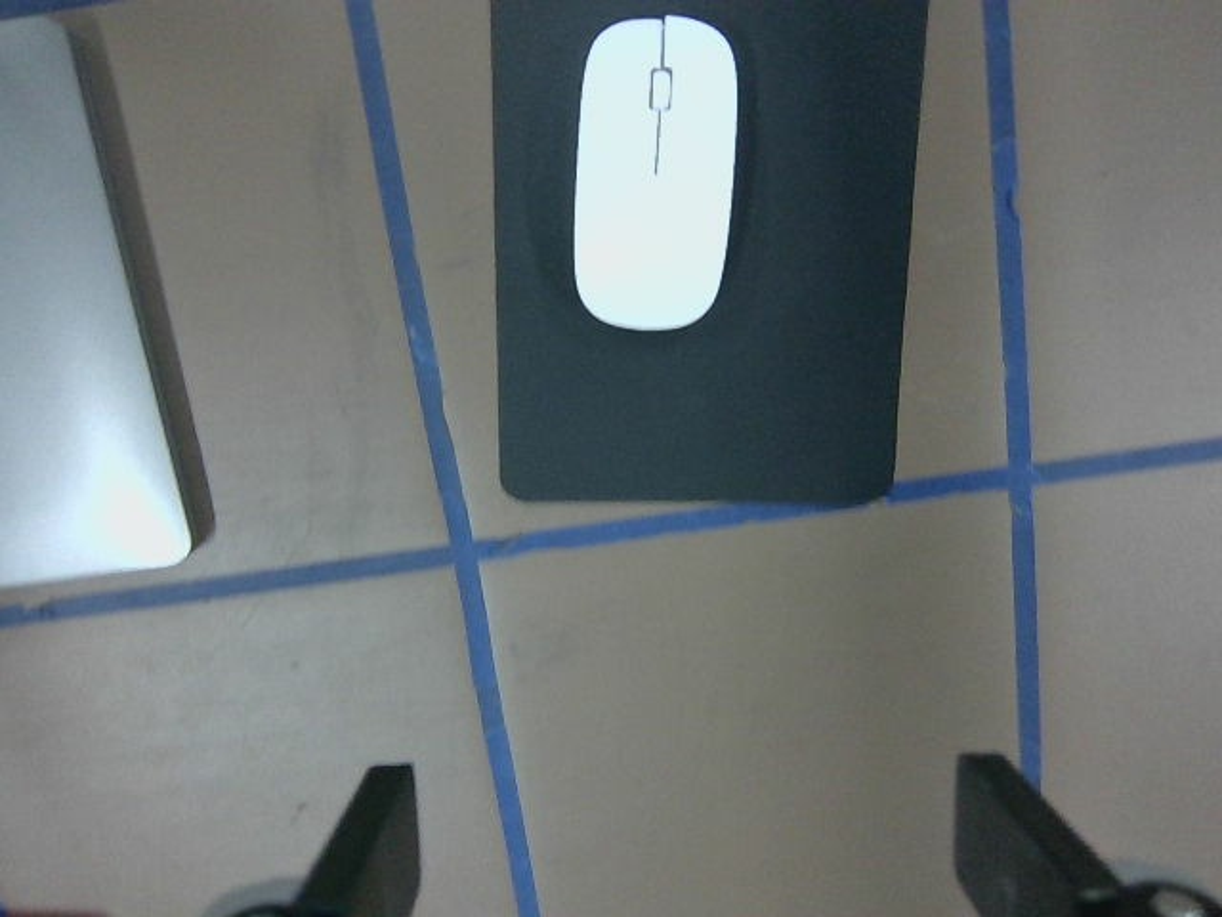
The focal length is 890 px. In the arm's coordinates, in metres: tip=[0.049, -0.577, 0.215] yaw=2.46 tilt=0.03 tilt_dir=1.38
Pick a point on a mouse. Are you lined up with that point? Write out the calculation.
Mouse: at (659, 85)
Where the gripper would land: (636, 523)
Error right in the picture ≈ 0.011 m
Error up in the picture ≈ 0.172 m
Picture right, in the arm's axes = (cos(yaw), sin(yaw)) = (cos(2.46), sin(2.46)) = (-0.777, 0.630)
Picture up, in the arm's axes = (-sin(yaw), cos(yaw)) = (-0.630, -0.777)
Move = error right · picture right + error up · picture up = 0.011 · (-0.777, 0.630) + 0.172 · (-0.630, -0.777) = (-0.117, -0.127) m
Target = tip + move = (0.049, -0.577) + (-0.117, -0.127) = (-0.068, -0.704) m
Length of the move = √((-0.117)² + (-0.127)²) = 0.173 m
Lined up (within 0.02 m)? 0.173 ≥ 0.02, so no
